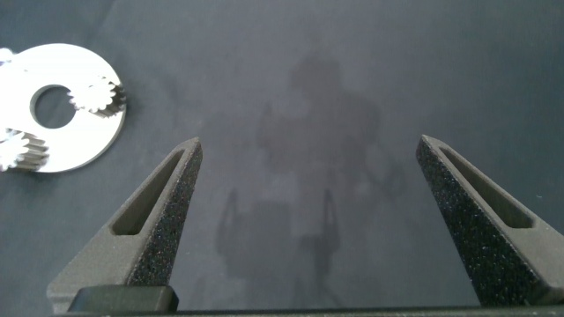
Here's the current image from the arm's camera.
How far is the point at 50,129 to the point at 181,56 (centimetres)? A rough figure will do. About 16 cm.
Let me know the depth of the point at 444,209. Give it in centimetres. A rough figure will do. About 11 cm.
Distance, the point at 61,25 to the point at 123,173 (centimetres)? A rough figure will do. About 19 cm.
Does the point at 50,129 fall at a range of less than 19 cm from the camera? (Y/N) N.
Are the camera and the point at 28,85 less than 70 cm apart? (Y/N) Y.
What's the range from the camera to the point at 181,56 (centimetres)? A rough figure will do. About 32 cm.
Tell me the distance from the camera to the point at 123,173. Give it in centimetres. A rough figure will do. About 30 cm.
depth of the point at 81,110
Give it in centimetres. A rough figure will do. About 30 cm.
